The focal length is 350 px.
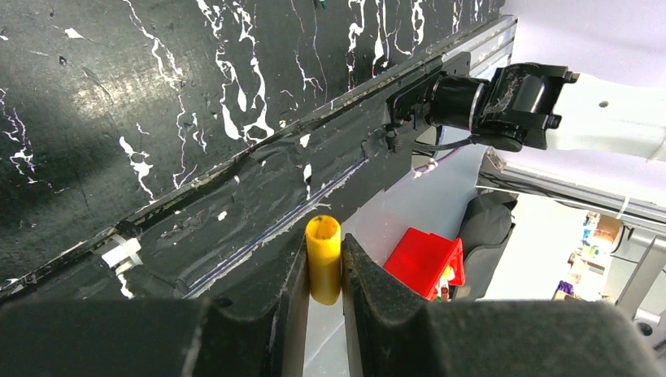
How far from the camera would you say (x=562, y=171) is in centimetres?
65.9

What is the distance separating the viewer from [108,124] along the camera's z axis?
182mm

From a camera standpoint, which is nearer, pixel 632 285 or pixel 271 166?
pixel 271 166

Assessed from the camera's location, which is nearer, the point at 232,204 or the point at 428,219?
the point at 232,204

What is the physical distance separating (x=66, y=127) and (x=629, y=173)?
2.461 ft

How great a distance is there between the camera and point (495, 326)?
3.2 centimetres

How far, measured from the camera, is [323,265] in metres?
0.118

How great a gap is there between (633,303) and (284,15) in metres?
0.807

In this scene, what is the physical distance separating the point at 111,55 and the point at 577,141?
381 mm

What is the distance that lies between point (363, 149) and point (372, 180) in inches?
1.87

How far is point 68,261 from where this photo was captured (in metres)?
0.188

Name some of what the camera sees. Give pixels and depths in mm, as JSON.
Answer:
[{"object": "yellow cap", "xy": [323, 238], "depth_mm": 119}]

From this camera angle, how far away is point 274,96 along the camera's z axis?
261mm

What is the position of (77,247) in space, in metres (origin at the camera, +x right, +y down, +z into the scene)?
(-0.140, 0.032, 0.189)

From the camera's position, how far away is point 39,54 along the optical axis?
0.501 ft

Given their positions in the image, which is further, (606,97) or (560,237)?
(560,237)

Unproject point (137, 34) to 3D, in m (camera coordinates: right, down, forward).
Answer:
(-0.101, -0.080, 0.179)

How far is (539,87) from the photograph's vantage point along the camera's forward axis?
0.348m
